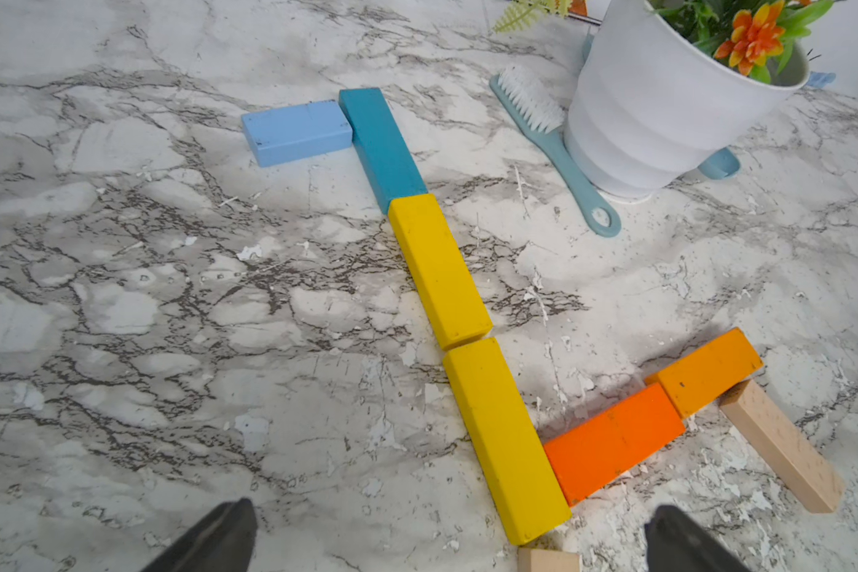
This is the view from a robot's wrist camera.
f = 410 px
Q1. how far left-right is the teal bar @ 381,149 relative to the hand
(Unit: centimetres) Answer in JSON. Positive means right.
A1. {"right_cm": -4.0}

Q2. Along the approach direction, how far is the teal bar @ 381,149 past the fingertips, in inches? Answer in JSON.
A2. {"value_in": 8.4}

